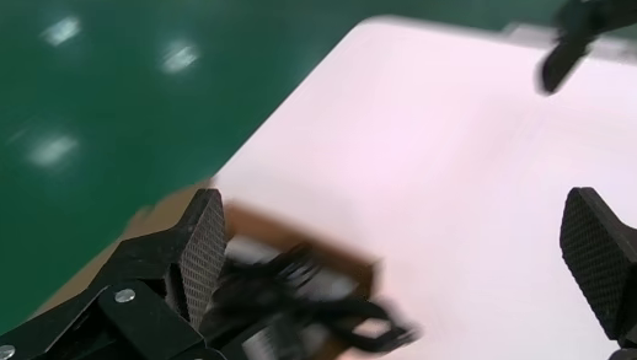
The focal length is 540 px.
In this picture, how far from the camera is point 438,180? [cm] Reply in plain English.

Looking through the camera, point 438,180 is about 61.2cm away.

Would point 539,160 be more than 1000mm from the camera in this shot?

no

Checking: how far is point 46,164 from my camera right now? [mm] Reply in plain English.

The range from the camera to point 46,164 is 1932mm.

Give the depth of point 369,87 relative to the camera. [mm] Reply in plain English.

Point 369,87 sits 760mm from the camera.

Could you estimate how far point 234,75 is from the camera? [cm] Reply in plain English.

The estimated depth of point 234,75 from the camera is 223.6cm.

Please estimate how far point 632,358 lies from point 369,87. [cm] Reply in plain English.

The Euclidean distance from point 632,358 to point 369,87 measures 69.7cm.

